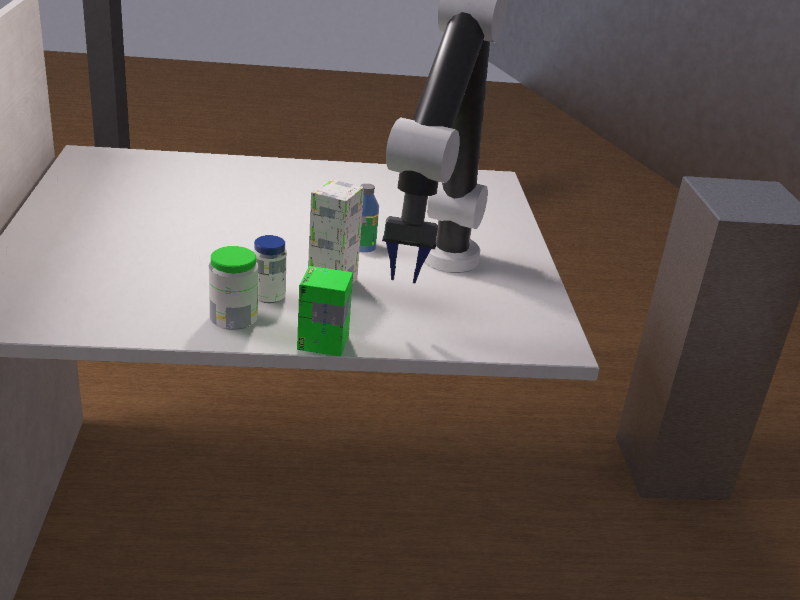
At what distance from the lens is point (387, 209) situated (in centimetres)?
215.0

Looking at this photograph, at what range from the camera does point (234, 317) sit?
1.622 metres

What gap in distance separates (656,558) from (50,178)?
1828 mm

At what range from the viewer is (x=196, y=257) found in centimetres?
186.5

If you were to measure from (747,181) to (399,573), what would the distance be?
1.391 meters

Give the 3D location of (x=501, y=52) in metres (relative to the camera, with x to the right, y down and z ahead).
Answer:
(0.720, -1.757, 6.513)

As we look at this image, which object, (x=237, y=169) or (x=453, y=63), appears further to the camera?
(x=237, y=169)

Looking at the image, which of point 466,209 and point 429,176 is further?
point 466,209

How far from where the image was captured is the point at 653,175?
4979 mm

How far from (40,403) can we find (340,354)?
1099 millimetres

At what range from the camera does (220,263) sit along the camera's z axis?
1579 mm

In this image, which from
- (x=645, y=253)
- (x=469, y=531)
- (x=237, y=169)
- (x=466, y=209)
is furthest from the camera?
(x=645, y=253)

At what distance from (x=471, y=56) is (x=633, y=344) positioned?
6.796 ft

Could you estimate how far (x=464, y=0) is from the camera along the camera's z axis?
1.597 metres

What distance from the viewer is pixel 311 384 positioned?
9.946ft

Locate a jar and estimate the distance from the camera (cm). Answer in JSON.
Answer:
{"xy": [233, 287], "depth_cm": 159.1}

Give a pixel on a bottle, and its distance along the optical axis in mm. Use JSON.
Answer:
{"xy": [369, 219], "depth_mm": 1911}

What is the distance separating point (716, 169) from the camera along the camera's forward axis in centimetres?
455.9

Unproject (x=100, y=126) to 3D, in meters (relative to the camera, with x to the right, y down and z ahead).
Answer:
(-1.137, -0.658, 3.483)
